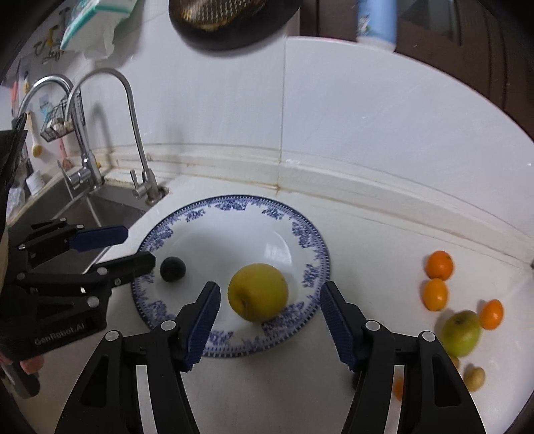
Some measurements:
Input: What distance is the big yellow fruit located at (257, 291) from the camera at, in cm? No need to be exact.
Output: 15
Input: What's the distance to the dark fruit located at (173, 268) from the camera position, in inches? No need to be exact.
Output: 7
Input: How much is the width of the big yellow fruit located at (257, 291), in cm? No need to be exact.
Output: 5
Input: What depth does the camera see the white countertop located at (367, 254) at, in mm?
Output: 232
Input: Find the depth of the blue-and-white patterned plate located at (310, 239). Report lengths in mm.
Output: 233
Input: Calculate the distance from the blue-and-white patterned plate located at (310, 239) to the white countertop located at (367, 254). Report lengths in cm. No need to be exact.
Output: 8
